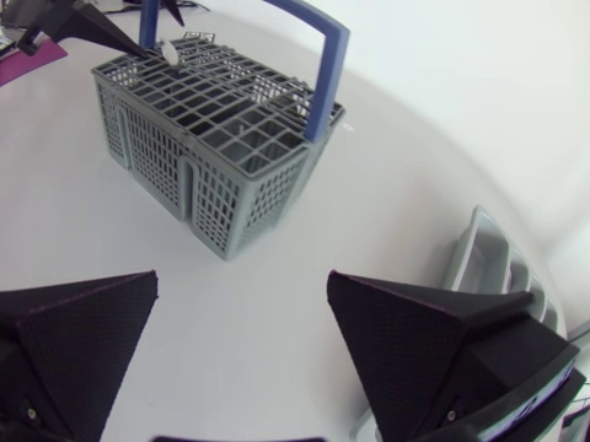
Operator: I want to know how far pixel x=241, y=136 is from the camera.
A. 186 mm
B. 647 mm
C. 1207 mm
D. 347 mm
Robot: A
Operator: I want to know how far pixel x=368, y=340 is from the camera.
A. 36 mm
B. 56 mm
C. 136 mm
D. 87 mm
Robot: D
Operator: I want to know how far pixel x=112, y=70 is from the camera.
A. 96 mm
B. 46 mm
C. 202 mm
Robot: C
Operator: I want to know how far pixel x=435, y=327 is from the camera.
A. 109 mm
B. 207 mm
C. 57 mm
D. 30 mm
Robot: C
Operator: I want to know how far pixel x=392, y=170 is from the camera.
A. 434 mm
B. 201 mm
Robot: A
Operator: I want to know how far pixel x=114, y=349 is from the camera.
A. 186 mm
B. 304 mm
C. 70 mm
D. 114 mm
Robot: C
